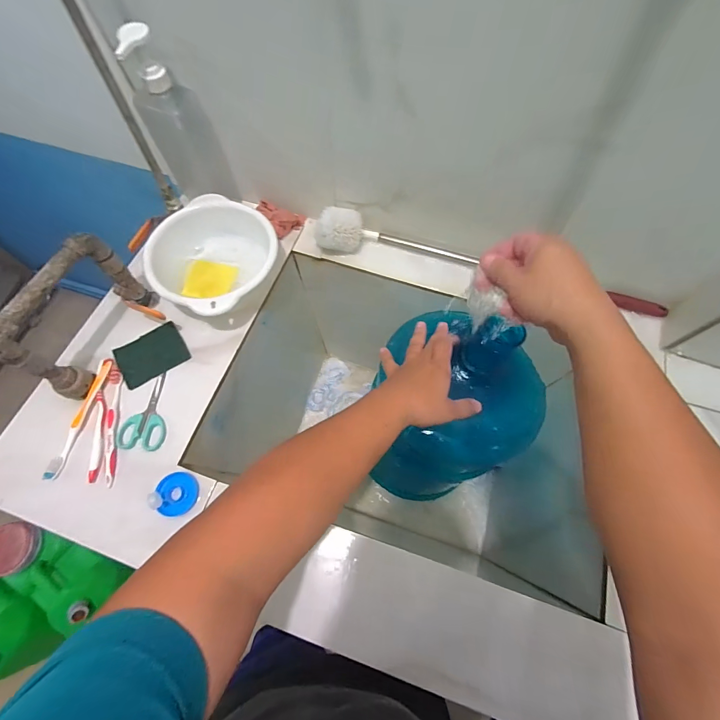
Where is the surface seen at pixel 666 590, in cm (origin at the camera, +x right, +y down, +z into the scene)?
(19.0, 14.3, 21.8)

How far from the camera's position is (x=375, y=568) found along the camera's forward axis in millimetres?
453

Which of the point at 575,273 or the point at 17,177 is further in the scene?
the point at 17,177

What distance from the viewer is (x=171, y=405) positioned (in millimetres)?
533

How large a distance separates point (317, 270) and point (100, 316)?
1.575 ft

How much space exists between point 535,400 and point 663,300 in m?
0.281

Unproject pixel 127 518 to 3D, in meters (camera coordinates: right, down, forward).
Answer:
(-0.302, 0.205, 0.457)

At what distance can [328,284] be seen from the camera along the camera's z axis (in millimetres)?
928

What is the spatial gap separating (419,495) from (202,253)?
61.4cm

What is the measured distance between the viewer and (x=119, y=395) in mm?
534

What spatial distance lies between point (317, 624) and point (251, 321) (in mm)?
442

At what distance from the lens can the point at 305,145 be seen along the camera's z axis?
633 millimetres

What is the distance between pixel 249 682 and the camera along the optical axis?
54.7 centimetres

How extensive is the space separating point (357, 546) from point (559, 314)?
1.206ft

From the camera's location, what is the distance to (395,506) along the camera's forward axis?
0.850 metres

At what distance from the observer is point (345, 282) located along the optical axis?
0.933m

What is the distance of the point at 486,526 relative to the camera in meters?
0.817

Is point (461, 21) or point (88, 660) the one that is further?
point (461, 21)

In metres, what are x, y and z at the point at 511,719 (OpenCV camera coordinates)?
(0.164, 0.389, 0.380)

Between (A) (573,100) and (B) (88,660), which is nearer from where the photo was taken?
(B) (88,660)

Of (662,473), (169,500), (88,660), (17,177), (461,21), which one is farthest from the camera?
(17,177)

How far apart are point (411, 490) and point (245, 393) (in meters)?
0.371

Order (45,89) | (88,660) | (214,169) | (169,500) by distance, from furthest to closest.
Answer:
(45,89)
(214,169)
(169,500)
(88,660)
